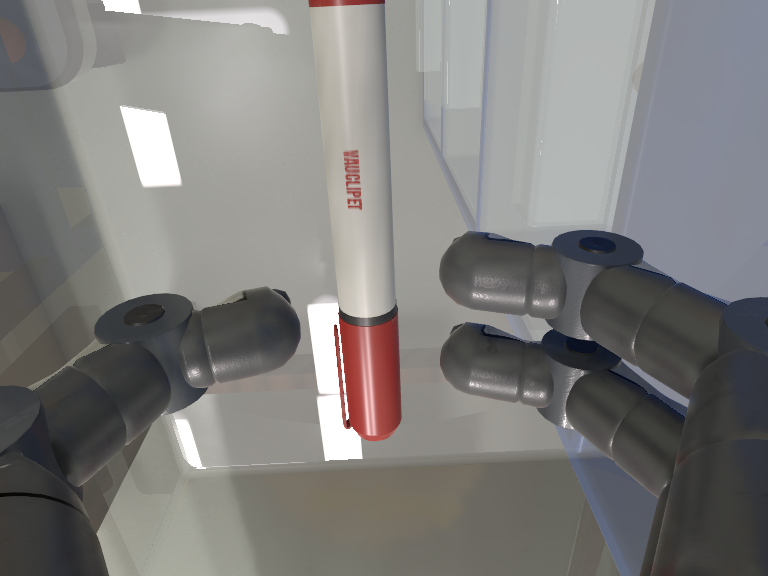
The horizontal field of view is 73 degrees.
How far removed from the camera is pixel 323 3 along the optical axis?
10.9 cm

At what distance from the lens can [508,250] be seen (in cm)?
9.9

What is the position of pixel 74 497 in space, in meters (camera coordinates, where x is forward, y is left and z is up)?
(0.070, 0.042, -0.029)

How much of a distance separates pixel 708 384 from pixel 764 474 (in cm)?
1.9

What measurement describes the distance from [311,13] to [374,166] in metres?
0.036

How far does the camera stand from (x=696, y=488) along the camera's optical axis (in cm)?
5.2

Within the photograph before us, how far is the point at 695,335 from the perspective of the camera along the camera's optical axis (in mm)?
75

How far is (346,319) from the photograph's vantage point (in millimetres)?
149

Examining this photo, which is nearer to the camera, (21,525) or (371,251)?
(21,525)

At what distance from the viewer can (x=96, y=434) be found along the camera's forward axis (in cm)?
8.4

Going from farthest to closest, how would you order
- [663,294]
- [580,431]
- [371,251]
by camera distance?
[371,251], [580,431], [663,294]

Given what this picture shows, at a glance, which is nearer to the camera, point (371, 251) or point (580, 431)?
point (580, 431)

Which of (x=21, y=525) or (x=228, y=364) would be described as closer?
(x=21, y=525)

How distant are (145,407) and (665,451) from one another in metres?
0.090

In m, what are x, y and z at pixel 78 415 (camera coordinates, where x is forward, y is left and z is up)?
(0.082, 0.049, -0.020)

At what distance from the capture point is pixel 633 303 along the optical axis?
8.3 cm

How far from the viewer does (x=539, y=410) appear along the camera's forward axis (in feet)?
0.371

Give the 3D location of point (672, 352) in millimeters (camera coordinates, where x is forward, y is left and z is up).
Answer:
(78, -44, -10)

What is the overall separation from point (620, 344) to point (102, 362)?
3.49 inches

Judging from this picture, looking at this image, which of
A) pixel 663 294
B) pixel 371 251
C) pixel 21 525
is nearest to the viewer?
pixel 21 525

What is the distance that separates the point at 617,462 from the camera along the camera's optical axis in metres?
0.095

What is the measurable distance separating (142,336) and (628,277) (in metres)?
0.087
